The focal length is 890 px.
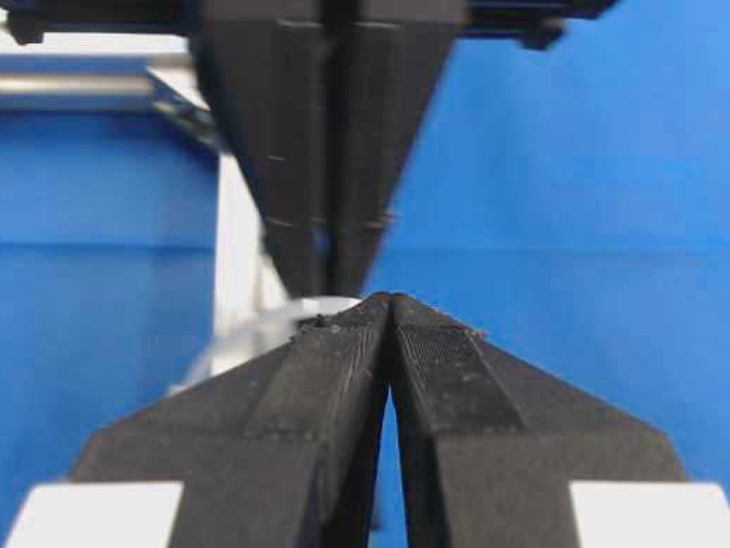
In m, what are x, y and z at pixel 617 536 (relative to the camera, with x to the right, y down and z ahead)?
(0.018, 0.019, 0.064)

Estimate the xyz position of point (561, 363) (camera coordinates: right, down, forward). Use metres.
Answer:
(0.065, 0.030, 0.294)

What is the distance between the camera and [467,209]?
1.110ft

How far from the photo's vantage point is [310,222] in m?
0.190

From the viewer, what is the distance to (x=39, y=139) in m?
0.342

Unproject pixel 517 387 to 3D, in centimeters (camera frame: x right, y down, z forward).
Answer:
(1.6, 1.2, 9.4)

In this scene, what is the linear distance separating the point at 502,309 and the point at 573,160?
8.9 centimetres

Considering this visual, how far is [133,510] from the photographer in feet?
0.221

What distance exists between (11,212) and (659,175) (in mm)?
249

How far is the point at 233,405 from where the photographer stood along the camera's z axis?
0.088 m

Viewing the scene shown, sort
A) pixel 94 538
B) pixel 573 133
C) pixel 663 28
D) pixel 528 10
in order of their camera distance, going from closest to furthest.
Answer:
pixel 94 538
pixel 528 10
pixel 573 133
pixel 663 28

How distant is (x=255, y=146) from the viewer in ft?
0.595

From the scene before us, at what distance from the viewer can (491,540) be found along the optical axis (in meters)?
0.065

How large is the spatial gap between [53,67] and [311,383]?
0.285 m

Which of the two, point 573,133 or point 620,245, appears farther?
point 573,133

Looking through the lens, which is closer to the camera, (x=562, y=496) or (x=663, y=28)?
(x=562, y=496)

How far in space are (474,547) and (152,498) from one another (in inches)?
0.98

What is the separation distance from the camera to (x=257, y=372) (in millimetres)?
101

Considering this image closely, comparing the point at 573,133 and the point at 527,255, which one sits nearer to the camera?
the point at 527,255

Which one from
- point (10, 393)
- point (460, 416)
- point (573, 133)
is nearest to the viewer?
point (460, 416)

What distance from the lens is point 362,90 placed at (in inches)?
7.27

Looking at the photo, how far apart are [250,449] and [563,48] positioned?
0.373 metres
